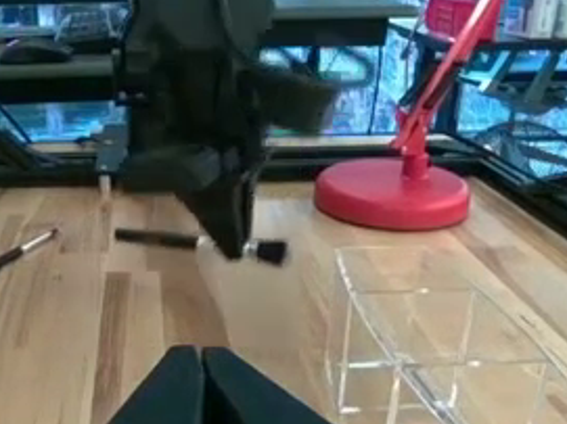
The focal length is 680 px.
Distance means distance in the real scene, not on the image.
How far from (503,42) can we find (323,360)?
2.159 metres

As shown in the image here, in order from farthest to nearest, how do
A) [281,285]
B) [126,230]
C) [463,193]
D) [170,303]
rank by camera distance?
[463,193] → [126,230] → [281,285] → [170,303]

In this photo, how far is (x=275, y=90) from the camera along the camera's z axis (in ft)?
1.413

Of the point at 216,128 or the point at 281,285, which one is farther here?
the point at 281,285

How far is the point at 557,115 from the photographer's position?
152.60 inches

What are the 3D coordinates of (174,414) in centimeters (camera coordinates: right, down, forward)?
(-1.3, 2.3, 7.7)

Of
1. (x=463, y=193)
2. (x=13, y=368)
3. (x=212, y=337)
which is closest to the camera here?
(x=13, y=368)

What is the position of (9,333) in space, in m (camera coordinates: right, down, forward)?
(-0.187, 0.083, 0.438)

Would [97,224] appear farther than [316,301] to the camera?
Yes

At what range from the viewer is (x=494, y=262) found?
0.603 m

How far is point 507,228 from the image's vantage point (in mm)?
677

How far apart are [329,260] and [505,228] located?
0.612 feet

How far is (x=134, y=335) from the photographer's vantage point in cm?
45.0

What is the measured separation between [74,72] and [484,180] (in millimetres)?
619

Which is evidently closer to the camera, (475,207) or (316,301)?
(316,301)

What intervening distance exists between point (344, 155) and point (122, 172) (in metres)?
0.460

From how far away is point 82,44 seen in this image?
112.7cm

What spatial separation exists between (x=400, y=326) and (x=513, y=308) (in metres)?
0.093

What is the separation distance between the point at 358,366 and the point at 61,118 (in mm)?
799

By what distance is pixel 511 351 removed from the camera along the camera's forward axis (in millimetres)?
472

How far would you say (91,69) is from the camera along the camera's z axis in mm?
1047

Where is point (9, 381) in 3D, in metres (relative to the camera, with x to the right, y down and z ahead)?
(-0.166, 0.103, 0.387)

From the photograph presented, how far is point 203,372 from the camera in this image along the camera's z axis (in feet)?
0.303
